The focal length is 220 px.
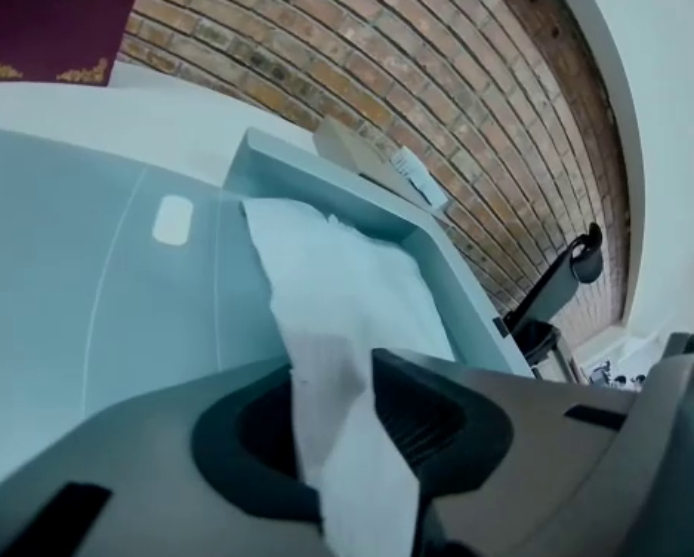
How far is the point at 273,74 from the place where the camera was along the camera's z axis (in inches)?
14.32

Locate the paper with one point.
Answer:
(347, 297)

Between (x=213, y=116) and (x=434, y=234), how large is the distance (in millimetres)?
278

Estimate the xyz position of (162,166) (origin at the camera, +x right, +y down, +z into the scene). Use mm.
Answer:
(-132, -74, 118)

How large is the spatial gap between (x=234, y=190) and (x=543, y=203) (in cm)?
92.5

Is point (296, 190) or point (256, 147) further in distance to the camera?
point (296, 190)

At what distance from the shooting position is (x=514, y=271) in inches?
33.93

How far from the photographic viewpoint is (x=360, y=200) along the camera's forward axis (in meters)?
0.172

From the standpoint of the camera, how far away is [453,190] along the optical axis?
23.10 inches

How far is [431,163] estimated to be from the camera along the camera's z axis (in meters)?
0.530

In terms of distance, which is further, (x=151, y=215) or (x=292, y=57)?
(x=292, y=57)

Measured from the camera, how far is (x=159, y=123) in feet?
0.429

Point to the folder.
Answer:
[33,264]

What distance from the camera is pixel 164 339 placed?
0.081 metres

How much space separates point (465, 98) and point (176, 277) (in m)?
0.646

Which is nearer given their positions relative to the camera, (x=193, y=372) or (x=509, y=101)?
(x=193, y=372)

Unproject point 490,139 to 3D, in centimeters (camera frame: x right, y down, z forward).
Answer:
(39.3, -36.1, 46.9)

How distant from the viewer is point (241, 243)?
0.439ft

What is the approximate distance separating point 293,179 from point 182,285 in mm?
98
